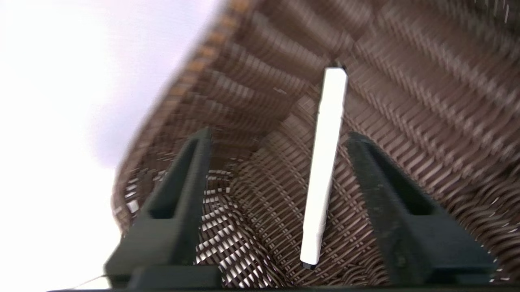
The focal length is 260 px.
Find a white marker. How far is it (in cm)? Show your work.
Location: (336, 78)
Edges: (307, 268), (337, 67)
Size in pixels = sqrt((337 - 307)**2 + (268 - 67)**2) = 203 px
Physical size ~ 16.3 cm
Depth = focal length * physical size / size in pixels = 260 * 16.3 / 203 = 20.9 cm
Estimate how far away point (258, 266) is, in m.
0.224
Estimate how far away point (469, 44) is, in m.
0.162
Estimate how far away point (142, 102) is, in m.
0.208
